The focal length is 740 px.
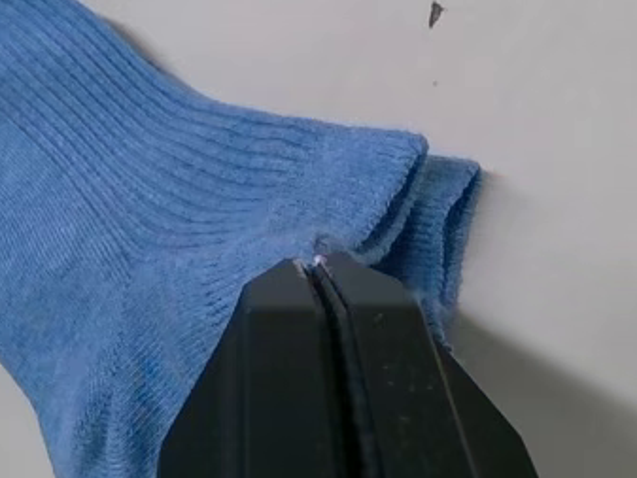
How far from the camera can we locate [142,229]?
16.1 cm

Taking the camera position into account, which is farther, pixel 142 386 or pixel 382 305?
pixel 142 386

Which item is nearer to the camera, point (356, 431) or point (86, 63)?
point (356, 431)

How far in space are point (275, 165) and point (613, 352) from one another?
0.072 meters

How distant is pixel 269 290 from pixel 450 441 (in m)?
0.026

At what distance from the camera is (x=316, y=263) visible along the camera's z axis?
0.315ft

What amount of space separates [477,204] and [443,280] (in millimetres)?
16

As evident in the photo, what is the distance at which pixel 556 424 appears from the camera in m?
0.123

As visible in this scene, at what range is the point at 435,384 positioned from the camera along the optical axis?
69 mm

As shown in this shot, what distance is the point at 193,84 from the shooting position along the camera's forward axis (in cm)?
18.3

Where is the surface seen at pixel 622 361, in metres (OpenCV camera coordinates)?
(0.048, 0.020, 0.123)

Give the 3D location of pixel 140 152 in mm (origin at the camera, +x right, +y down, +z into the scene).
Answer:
(-42, -20, 171)

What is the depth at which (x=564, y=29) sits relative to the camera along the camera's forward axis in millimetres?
149

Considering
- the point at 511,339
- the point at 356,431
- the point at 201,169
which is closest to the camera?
the point at 356,431

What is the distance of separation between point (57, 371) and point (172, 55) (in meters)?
0.086

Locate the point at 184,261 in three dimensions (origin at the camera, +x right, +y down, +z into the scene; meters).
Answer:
(-0.027, 0.005, 0.148)

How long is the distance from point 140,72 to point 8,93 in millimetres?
41

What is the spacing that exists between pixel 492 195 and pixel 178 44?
3.78 inches

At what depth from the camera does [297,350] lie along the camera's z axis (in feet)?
0.230

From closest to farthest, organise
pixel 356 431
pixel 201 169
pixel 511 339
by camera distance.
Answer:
pixel 356 431 < pixel 511 339 < pixel 201 169

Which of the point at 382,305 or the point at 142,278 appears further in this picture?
the point at 142,278

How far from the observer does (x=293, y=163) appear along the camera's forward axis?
15.1 centimetres

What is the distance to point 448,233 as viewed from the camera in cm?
13.9
